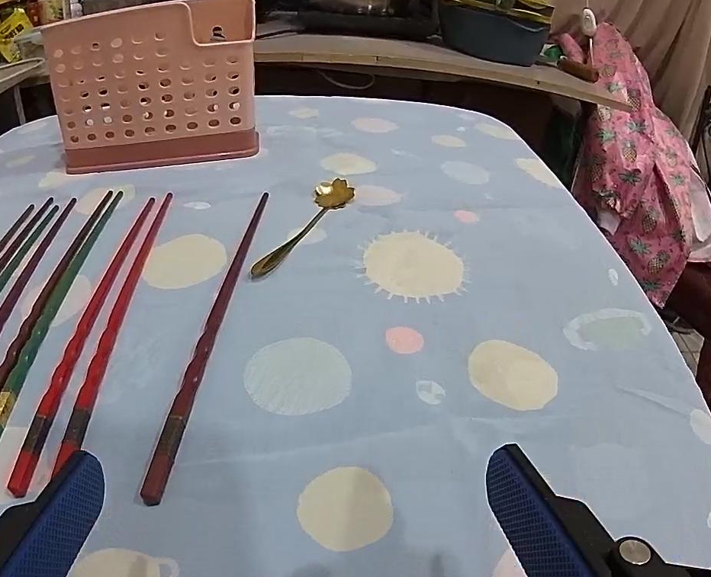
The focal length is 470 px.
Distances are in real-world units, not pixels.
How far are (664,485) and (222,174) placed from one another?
1.219 ft

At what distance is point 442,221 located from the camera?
1.091 ft

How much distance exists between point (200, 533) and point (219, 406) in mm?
61

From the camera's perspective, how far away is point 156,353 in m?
0.218

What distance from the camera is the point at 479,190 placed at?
382 millimetres

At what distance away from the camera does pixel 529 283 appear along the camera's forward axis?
0.936ft

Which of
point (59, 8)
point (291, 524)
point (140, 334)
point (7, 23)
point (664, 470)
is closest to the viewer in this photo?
point (291, 524)

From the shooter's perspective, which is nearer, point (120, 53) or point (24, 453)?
point (24, 453)

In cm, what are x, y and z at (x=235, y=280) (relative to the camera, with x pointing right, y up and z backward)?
(-6.8, 0.5, -26.4)

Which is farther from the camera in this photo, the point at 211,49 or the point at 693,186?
the point at 693,186

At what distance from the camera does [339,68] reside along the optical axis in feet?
2.466

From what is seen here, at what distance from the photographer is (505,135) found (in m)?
0.521

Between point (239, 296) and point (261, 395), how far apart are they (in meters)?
0.071

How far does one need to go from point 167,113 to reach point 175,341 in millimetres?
244

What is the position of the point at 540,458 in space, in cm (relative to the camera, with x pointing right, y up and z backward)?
(8.3, -7.2, -18.6)

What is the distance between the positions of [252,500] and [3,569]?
0.389ft

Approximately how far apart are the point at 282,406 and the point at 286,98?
465 millimetres

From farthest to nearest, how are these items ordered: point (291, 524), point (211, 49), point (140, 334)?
point (211, 49) → point (140, 334) → point (291, 524)

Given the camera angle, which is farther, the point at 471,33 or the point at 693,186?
the point at 693,186

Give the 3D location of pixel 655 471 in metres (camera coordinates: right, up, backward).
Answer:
(0.146, -0.082, -0.180)

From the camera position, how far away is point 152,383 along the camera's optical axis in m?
0.203

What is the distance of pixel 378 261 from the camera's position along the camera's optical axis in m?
0.290

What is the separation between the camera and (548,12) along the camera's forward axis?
74.4 cm
